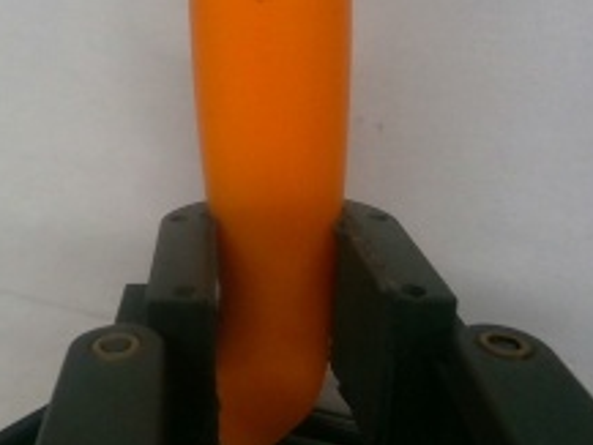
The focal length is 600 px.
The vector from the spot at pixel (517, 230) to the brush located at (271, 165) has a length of 6.7 centimeters.
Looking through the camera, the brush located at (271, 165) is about 8.7 centimeters away.
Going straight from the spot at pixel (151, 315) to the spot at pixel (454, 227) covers 8.0 centimeters.
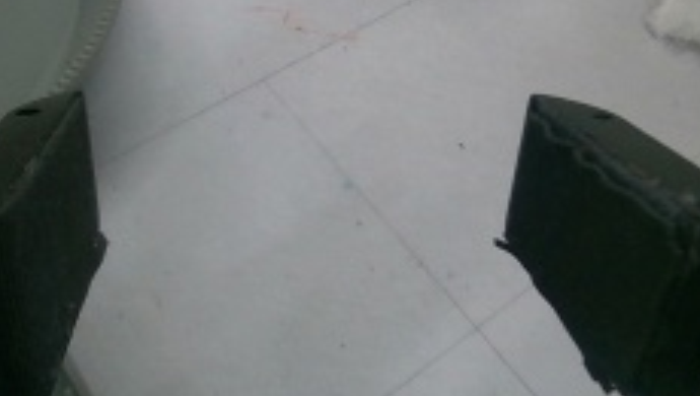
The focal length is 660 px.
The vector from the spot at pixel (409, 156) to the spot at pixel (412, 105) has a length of 1.8 centimeters.
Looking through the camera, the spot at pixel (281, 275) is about 16.9 centimeters away.
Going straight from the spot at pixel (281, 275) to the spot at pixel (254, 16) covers 8.9 centimeters.
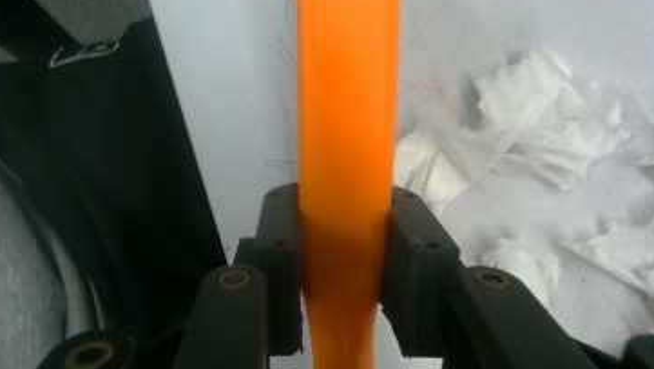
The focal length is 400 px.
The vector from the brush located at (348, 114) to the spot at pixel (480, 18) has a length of 11.2 centimeters.
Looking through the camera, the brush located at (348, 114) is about 8.3 centimeters away.
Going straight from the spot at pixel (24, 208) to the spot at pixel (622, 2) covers 32.6 centimeters.
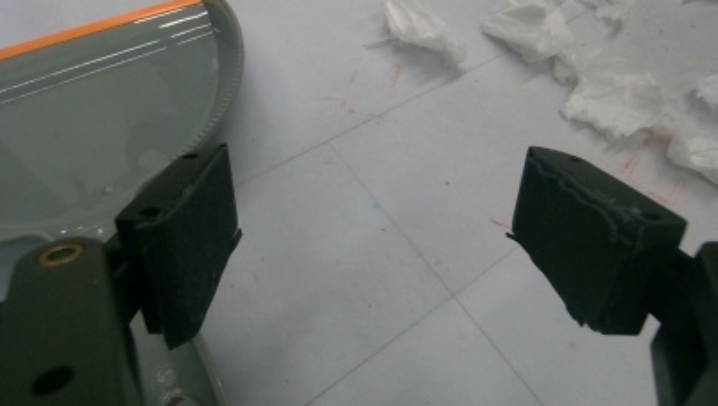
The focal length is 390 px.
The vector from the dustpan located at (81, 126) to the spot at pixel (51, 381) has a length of 17.8 centimeters.
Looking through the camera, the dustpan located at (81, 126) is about 18.6 centimeters away.
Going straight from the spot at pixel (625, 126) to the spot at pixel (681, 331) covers 17.0 centimeters.
